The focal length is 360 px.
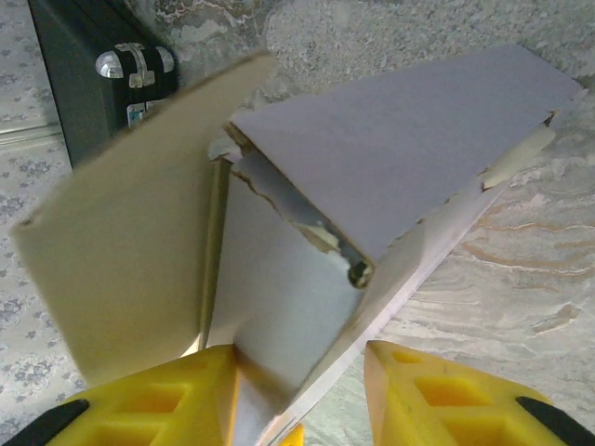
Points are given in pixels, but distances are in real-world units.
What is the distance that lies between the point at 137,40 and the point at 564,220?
13.21 inches

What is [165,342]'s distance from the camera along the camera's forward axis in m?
0.096

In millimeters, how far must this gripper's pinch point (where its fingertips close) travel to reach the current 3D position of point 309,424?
359

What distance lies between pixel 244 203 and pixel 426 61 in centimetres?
13.1

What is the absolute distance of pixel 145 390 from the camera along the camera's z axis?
0.071 metres

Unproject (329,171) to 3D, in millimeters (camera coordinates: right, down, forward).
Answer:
(6, -10, 67)

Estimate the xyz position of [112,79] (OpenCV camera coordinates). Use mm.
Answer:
(-151, -117, 292)

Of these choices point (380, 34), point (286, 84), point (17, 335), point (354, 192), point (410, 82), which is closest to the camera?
point (354, 192)

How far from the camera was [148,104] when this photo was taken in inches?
12.76

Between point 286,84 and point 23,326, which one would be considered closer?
point 286,84

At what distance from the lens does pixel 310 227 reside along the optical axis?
0.060m

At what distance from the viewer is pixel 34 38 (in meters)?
0.530

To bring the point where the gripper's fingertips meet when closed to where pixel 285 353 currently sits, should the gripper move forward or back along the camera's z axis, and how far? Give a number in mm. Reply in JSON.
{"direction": "back", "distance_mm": 18}

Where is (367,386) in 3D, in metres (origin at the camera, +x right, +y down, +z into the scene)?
(0.018, 0.042, 0.092)

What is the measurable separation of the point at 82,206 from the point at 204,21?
0.261m

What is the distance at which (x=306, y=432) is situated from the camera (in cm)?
41.2

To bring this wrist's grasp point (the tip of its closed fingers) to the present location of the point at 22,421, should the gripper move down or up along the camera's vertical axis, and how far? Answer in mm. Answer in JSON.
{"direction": "down", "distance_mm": 276}

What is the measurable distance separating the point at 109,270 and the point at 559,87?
14.4 centimetres

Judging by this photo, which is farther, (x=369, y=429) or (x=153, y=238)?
(x=369, y=429)

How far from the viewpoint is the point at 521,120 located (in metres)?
0.099

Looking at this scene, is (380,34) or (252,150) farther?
(380,34)

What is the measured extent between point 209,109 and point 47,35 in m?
0.418

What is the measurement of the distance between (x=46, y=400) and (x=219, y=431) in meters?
0.693

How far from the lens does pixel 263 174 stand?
0.066 meters

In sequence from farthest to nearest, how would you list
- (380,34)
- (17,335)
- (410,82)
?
(17,335) → (380,34) → (410,82)

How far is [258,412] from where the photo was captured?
0.093 m

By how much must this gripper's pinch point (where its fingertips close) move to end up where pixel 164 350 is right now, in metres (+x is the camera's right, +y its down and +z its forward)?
(-0.037, -0.001, 0.003)
